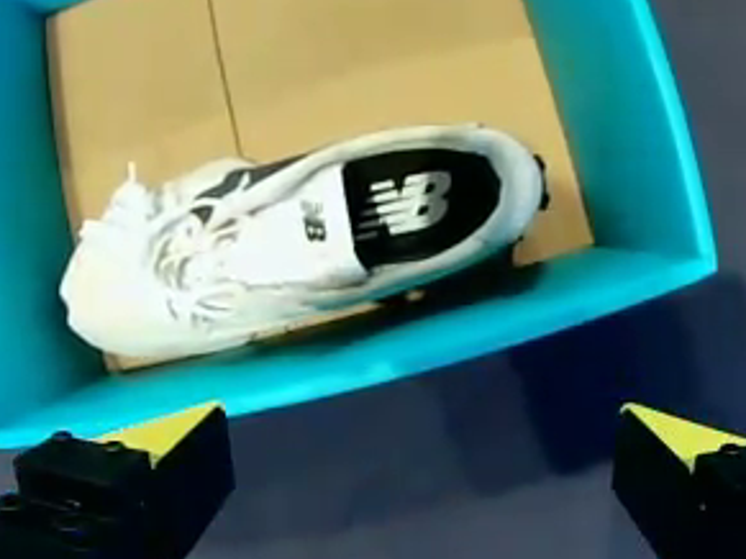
Q1. Could a parallel gripper set to 3.4 centimetres close around the shoe? Return JSON.
A1. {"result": false}

Q2. How far off is the shoe from whoever took this picture (cm)? Return JSON.
A2. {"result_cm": 24.3}

